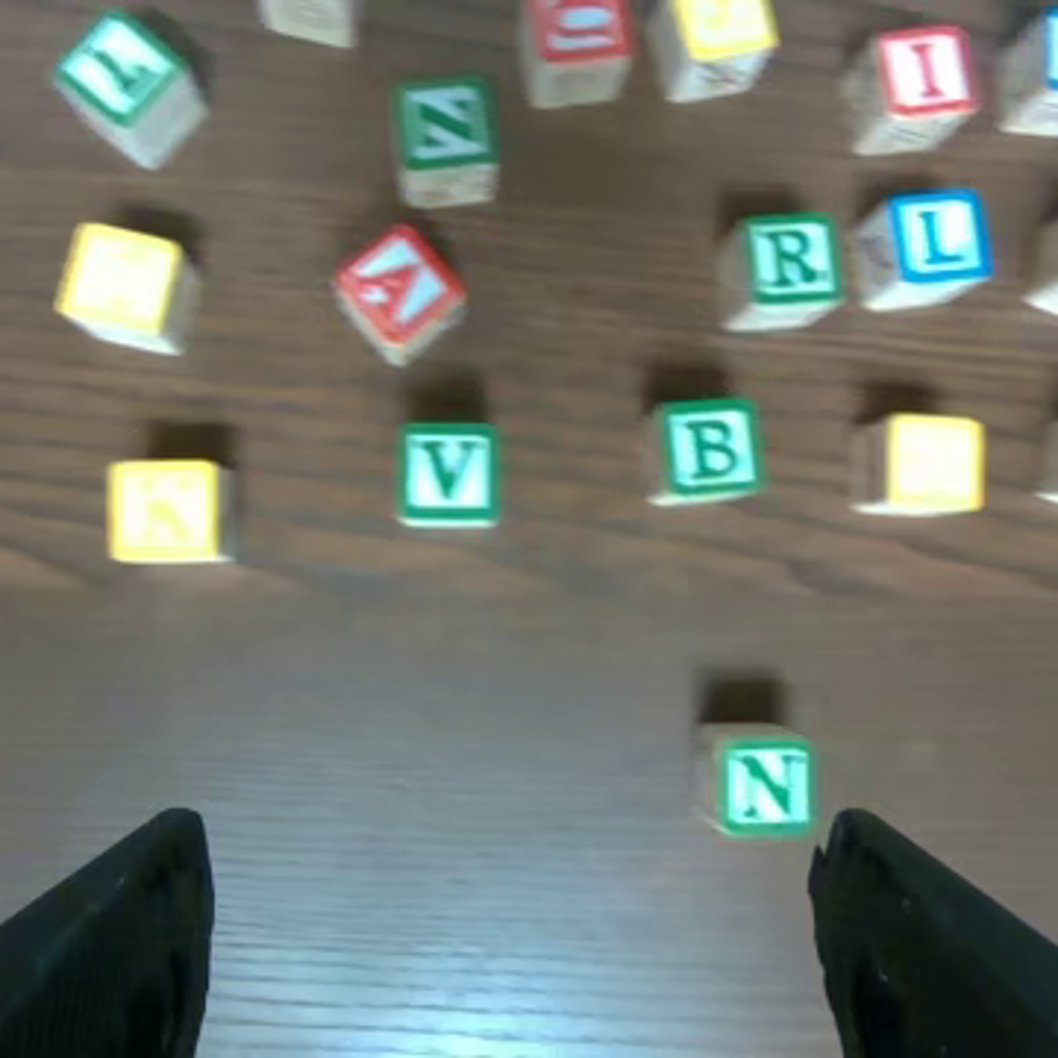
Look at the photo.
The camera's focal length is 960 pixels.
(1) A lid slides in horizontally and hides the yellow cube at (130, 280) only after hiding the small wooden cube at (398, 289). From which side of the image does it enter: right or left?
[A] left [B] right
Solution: [B] right
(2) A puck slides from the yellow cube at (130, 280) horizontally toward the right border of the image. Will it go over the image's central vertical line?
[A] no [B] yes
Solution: [B] yes
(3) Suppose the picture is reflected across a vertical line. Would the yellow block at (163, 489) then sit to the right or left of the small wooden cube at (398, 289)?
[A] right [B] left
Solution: [A] right
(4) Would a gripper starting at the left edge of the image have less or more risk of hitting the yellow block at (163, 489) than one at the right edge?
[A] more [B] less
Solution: [A] more
